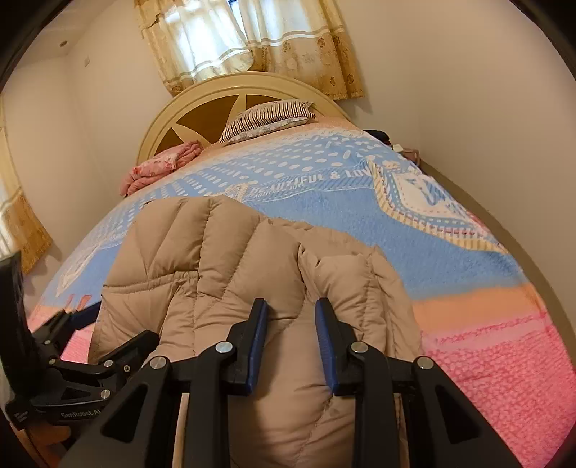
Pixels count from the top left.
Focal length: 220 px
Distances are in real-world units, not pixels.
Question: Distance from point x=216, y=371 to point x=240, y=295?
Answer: Approximately 5.7 centimeters

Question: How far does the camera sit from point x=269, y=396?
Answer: Approximately 7.6 centimeters

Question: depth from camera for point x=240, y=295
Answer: Approximately 11.4 centimeters

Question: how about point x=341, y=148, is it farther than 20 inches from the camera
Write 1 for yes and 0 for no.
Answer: 1

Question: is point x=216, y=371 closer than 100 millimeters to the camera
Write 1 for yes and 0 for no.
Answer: 1

